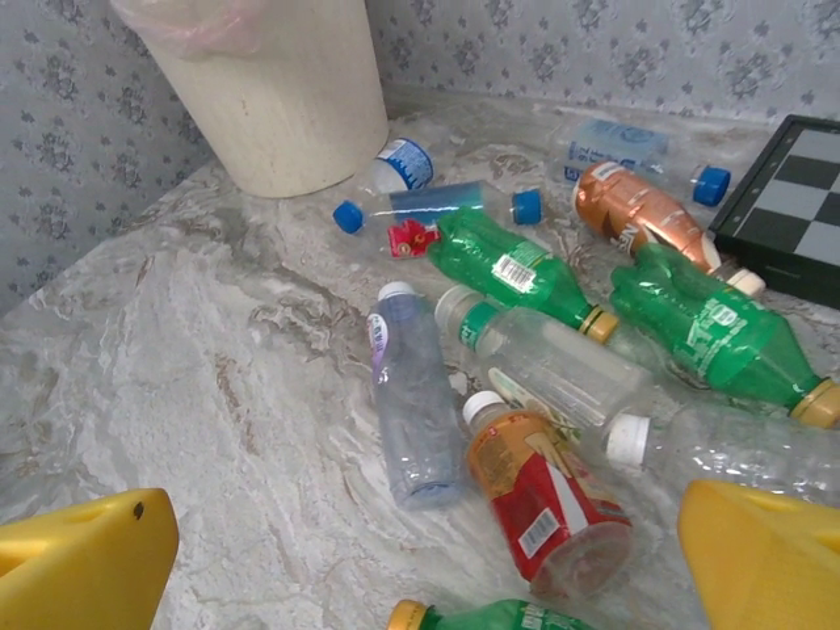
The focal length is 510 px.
1. Someone facing the camera is told to glance toward the checkerboard at pixel (777, 222). With 12 o'clock straight ahead, should they glance nearer 3 o'clock or 9 o'clock?
9 o'clock
2. Sweeping your eyes right to left across the picture, which one do you see second, the green bottle at pixel (718, 334) or the blue-labelled bottle at pixel (424, 442)?
the blue-labelled bottle
3. Asked which side of the green bottle at pixel (718, 334) the blue-labelled bottle at pixel (424, 442) is on, which answer would be the truth, right or left?
left
4. If the image is read out row by row starting from the top, is the green bottle at pixel (718, 334) reached before the blue-labelled bottle at pixel (424, 442)?
yes
5. If I add a logo on one half, which half keeps it off the checkerboard at pixel (777, 222), right or left?
left
